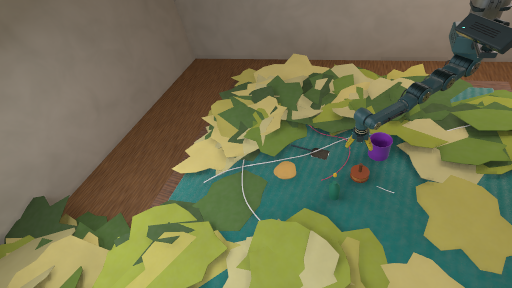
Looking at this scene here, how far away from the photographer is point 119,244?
1.683 m

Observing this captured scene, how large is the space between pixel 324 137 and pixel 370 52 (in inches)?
101.69

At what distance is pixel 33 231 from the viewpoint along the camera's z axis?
2.595 m

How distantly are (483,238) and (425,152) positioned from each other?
0.576 meters

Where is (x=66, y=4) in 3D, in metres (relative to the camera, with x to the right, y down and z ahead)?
(-2.073, -1.526, 2.892)

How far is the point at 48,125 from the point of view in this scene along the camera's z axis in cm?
288.0

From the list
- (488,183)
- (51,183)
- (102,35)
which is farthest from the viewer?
(102,35)

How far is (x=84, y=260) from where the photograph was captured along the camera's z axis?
7.124ft

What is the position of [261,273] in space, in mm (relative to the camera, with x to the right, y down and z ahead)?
(29, 676, 1380)

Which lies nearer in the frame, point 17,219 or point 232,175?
point 232,175

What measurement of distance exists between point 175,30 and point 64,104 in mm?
2269

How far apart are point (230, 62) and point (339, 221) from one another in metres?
3.870

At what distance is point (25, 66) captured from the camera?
2.620 metres

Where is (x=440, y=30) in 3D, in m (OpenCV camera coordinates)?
(2.370, -1.458, 3.397)

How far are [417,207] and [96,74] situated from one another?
11.962 feet

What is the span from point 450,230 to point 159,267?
1.599m

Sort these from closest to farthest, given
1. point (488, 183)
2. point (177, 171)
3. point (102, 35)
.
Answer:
point (488, 183) < point (177, 171) < point (102, 35)

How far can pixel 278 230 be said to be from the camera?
1508mm

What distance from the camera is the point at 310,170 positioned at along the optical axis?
5.967ft

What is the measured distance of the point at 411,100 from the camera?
4.179ft

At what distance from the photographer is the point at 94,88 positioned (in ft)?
10.862

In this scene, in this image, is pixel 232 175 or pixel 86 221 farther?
pixel 86 221

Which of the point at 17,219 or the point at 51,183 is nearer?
the point at 17,219
